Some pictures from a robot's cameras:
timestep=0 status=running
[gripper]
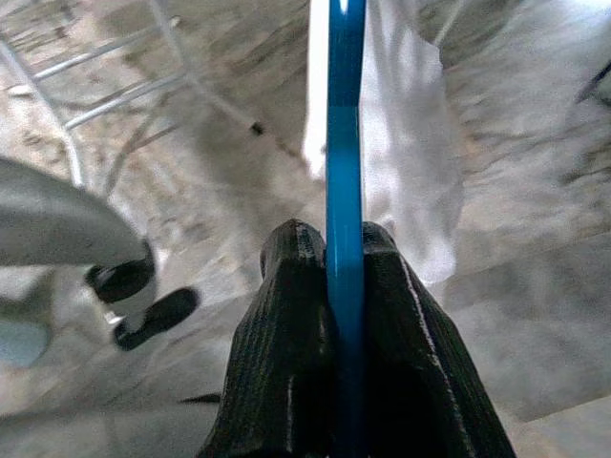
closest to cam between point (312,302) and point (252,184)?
point (312,302)

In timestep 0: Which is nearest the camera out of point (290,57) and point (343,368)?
point (343,368)

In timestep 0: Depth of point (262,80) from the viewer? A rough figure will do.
107 cm

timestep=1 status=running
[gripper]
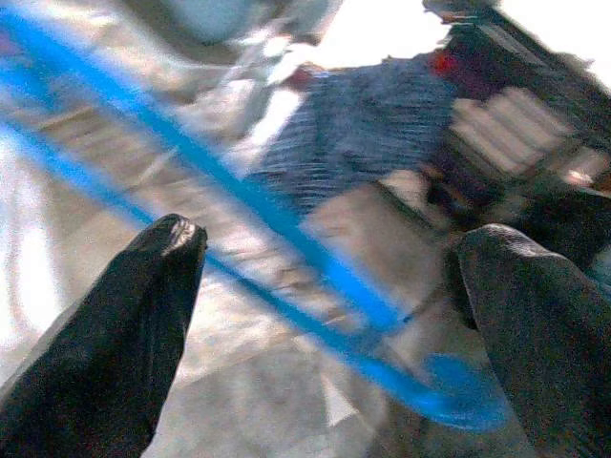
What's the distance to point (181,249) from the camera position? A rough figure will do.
8 cm

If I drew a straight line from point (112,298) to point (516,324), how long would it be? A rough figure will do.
8 cm

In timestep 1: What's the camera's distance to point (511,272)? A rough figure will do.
8 cm

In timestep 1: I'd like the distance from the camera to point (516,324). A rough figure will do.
8 cm

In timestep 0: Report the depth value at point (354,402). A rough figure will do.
6 cm

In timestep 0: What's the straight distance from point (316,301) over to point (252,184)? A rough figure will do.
89 cm

